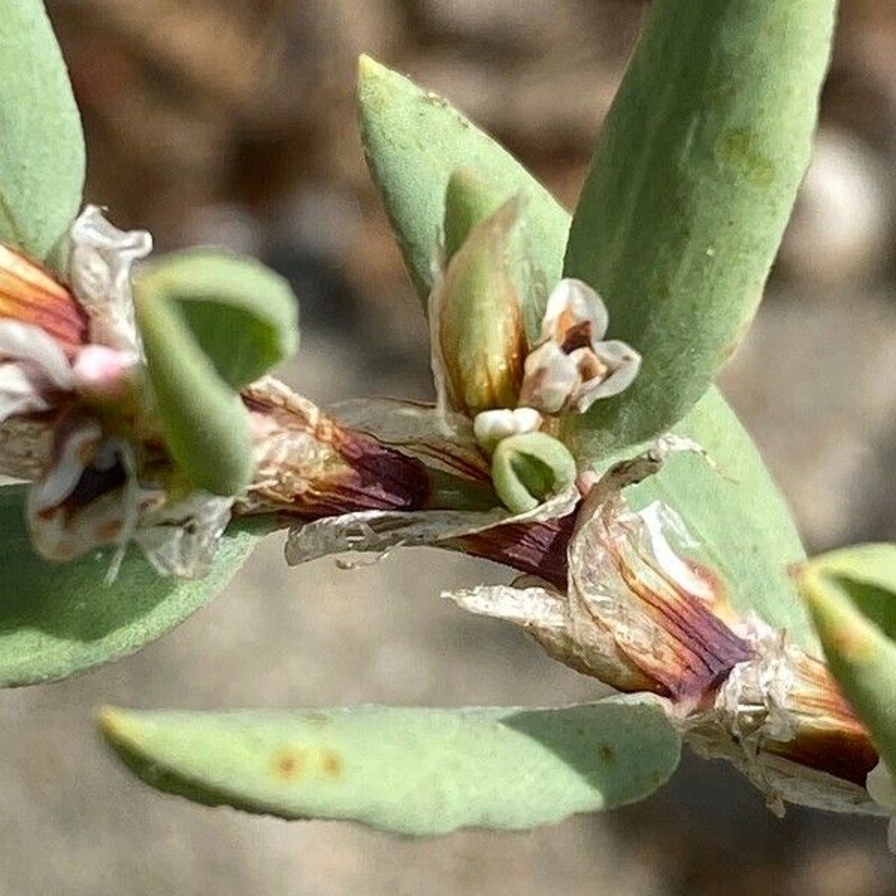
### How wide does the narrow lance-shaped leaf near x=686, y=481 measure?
0.6 centimeters

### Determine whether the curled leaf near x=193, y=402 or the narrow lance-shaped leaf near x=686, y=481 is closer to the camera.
the curled leaf

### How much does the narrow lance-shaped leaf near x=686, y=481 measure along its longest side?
2.2 centimeters

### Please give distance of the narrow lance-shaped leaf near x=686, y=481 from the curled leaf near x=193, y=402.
2.7 centimeters

